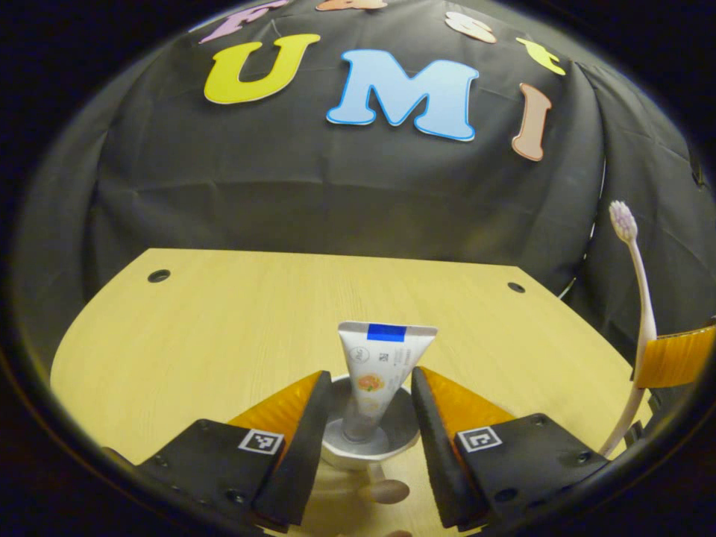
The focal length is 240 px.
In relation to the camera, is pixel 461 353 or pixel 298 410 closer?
pixel 298 410

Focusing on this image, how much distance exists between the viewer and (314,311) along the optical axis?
1.275 feet

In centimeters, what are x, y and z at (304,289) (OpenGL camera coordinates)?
(-10.3, -4.4, -45.1)

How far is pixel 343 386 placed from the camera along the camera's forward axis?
15.1cm

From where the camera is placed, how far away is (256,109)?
1.461 feet

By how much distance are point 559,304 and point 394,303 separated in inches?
20.61

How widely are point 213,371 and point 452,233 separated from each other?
26.19 inches

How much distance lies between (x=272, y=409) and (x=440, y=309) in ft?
1.313

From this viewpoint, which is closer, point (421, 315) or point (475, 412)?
point (475, 412)

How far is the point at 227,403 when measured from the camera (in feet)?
0.640

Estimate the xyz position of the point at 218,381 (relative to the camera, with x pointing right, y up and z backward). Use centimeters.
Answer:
(-17.1, -15.2, -22.2)

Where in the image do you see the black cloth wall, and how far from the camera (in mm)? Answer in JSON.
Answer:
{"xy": [311, 194], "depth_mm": 579}

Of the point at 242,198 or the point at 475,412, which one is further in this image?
the point at 242,198

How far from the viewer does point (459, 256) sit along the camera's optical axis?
0.676 m

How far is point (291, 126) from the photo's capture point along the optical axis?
0.488 m

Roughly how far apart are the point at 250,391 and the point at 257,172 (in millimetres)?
561

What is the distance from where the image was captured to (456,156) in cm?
55.6

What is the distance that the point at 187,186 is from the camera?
0.518 m
